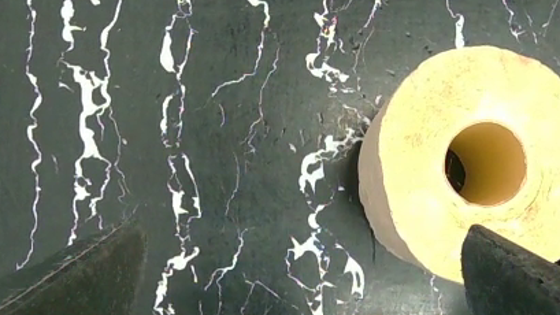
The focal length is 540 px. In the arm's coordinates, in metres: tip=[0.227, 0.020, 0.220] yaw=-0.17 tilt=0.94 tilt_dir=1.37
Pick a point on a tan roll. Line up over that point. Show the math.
Tan roll: pixel (488, 104)
Going straight down, the gripper lands at: (292, 215)
Gap right in the picture ≈ 0.092 m
Gap up in the picture ≈ 0.054 m
Picture right, in the arm's axes = (cos(yaw), sin(yaw)) = (cos(-0.17), sin(-0.17)) = (0.986, -0.169)
Picture up, in the arm's axes = (-sin(yaw), cos(yaw)) = (0.169, 0.986)
Move = gap right * picture right + gap up * picture up = 0.092 * (0.986, -0.169) + 0.054 * (0.169, 0.986) = (0.100, 0.038) m
Target = tip + move = (0.227, 0.020) + (0.100, 0.038) = (0.327, 0.058) m
Length of the move = sqrt(0.100^2 + 0.038^2) = 0.107 m
Lined up before the move (within 0.02 m)? 0.107 >= 0.02, so no
